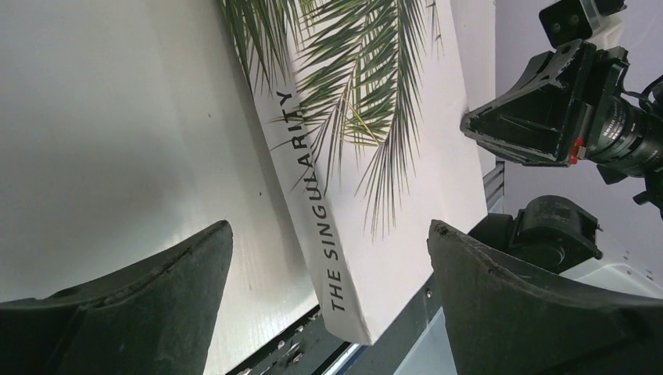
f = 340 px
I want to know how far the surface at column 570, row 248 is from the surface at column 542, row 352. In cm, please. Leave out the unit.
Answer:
37.6
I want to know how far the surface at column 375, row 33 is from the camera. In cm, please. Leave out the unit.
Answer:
18.6
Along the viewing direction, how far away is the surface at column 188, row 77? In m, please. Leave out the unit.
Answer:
0.156
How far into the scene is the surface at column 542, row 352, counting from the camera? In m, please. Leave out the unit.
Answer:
0.070
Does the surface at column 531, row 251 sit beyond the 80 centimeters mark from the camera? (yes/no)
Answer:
No
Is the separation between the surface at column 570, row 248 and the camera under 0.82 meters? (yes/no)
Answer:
Yes
